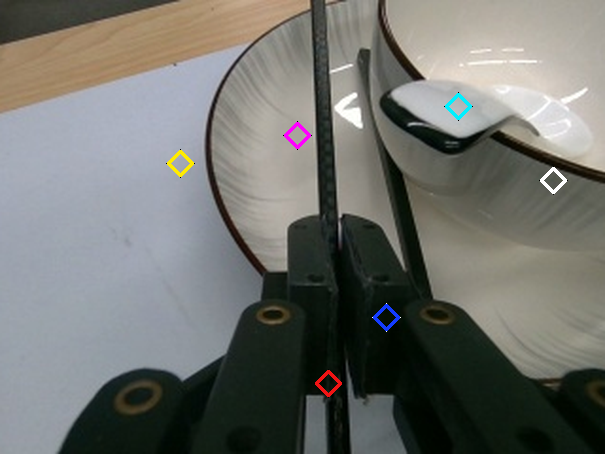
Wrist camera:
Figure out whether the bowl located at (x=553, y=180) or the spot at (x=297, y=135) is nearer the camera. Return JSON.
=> {"answer": "bowl located at (x=553, y=180)"}
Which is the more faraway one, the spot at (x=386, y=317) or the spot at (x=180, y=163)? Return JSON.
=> {"answer": "spot at (x=180, y=163)"}
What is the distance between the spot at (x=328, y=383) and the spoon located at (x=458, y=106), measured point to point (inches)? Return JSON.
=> {"answer_in": 2}
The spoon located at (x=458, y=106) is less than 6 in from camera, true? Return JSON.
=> {"answer": true}
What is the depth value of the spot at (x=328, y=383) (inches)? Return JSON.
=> {"answer_in": 3}
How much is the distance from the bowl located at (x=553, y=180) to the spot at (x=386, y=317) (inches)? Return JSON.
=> {"answer_in": 2}
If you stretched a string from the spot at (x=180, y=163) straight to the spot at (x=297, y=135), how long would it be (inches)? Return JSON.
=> {"answer_in": 2}
